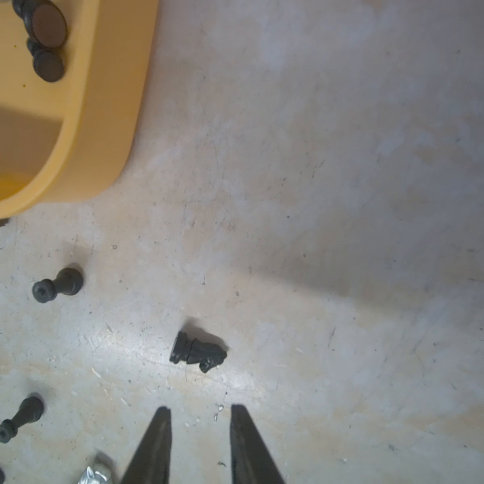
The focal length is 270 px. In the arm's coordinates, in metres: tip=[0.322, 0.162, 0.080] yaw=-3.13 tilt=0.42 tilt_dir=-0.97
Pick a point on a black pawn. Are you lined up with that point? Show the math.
Black pawn: at (30, 410)
Where the gripper would land: (231, 332)
Gap right in the image ≈ -0.139 m
Gap up in the image ≈ -0.065 m
Image right, in the arm's axes = (cos(yaw), sin(yaw)) = (cos(-3.13), sin(-3.13)) = (-1.000, -0.012)
Image up, in the arm's axes = (-sin(yaw), cos(yaw)) = (0.012, -1.000)
Move = gap right × image right + gap up × image up = -0.139 × (-1.000, -0.012) + (-0.065) × (0.012, -1.000) = (0.138, 0.067) m
Target = tip + move = (0.322, 0.162) + (0.138, 0.067) = (0.460, 0.229) m
Distance to move = √(0.138² + 0.067²) = 0.153 m
Lined up (within 0.02 m)? 0.153 ≥ 0.02, so no
